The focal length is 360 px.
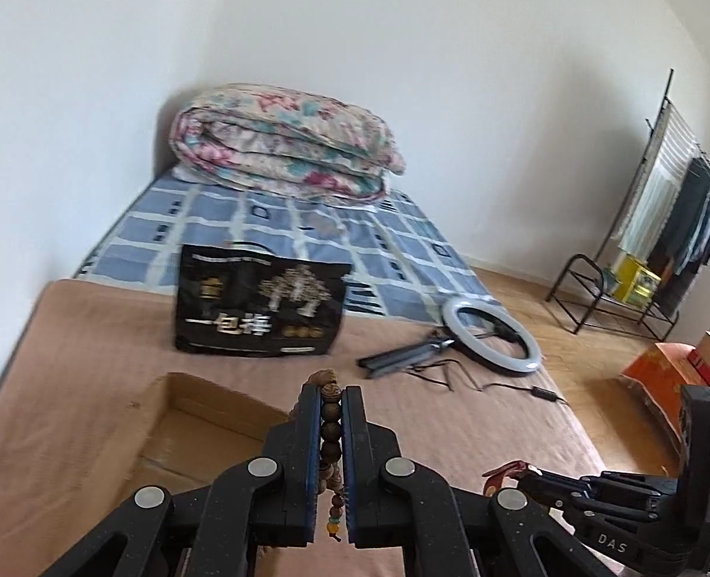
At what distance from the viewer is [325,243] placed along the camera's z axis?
0.927m

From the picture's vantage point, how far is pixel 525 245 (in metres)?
2.055

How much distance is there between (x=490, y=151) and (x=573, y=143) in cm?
59.9

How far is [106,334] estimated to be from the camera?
422 millimetres

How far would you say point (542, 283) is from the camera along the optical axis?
2241 millimetres

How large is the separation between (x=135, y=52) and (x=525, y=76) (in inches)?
67.87

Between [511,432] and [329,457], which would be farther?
[511,432]

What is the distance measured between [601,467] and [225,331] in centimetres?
70.7

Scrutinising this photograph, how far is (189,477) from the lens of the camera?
1.016 ft

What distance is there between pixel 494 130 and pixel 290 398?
1.691 metres

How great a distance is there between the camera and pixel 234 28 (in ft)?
3.717

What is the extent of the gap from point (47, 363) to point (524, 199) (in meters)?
2.142

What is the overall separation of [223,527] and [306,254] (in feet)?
2.638

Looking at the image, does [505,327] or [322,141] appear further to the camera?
[322,141]

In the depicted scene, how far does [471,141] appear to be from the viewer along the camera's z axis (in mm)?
1637

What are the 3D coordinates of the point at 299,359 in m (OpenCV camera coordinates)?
(-0.083, 0.105, 0.529)

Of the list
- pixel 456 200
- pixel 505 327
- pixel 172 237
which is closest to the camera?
pixel 172 237

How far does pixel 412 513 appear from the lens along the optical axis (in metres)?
0.064

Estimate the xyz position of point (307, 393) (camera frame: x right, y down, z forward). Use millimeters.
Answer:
(-14, 33, 110)

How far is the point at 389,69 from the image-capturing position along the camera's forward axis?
4.510ft

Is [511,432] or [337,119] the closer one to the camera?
[511,432]

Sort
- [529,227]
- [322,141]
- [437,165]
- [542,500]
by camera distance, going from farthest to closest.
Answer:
[529,227] → [437,165] → [322,141] → [542,500]

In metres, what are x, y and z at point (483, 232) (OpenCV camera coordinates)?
(0.727, -0.318, 1.953)
